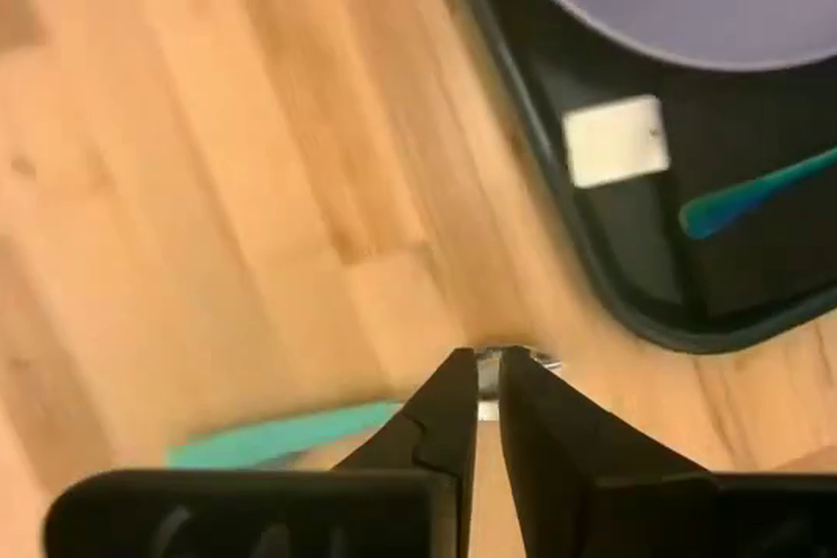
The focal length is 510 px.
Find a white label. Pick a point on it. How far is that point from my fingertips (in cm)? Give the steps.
Where the fingertips would meet: pixel (489, 366), depth: about 10.9 cm
White label: pixel (615, 139), depth: about 24.0 cm
Ahead = object depth - fingertip depth = 24.0 - 10.9 = 13.1 cm
Right of the fingertips: about 7.2 cm
Down from the fingertips: about -8.5 cm
Distance = sqrt(ahead^2 + right^2 + down^2) = sqrt(13.1^2 + 7.2^2 + (-8.5)^2) = 17.2 cm
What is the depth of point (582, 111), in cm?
23.9
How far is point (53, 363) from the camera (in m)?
0.245
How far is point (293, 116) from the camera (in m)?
0.243
